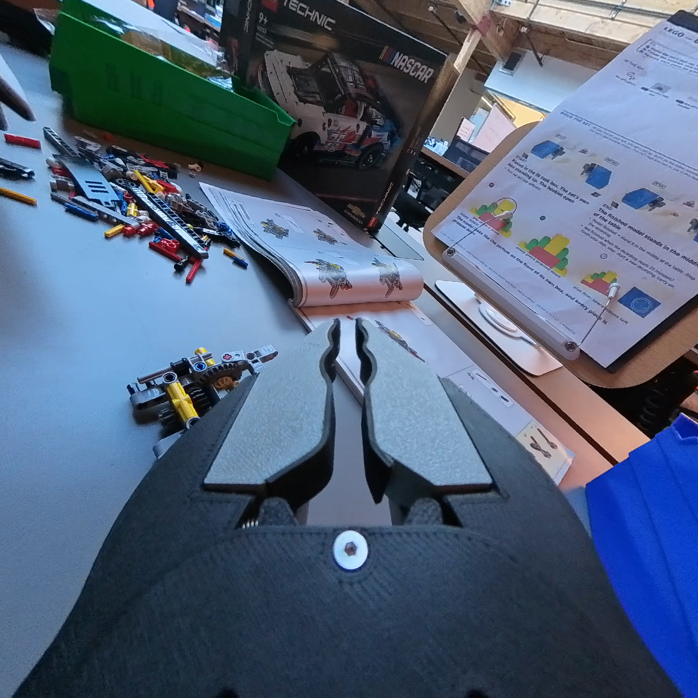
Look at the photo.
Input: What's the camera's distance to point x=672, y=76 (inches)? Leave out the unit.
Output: 15.0
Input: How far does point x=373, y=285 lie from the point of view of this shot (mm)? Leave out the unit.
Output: 333
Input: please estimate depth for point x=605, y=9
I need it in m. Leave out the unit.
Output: 4.402
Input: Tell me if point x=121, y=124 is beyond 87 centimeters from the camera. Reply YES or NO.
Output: NO
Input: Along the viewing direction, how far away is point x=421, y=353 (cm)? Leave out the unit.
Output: 32.2
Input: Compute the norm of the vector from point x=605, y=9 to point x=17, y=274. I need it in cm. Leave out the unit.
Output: 773.8
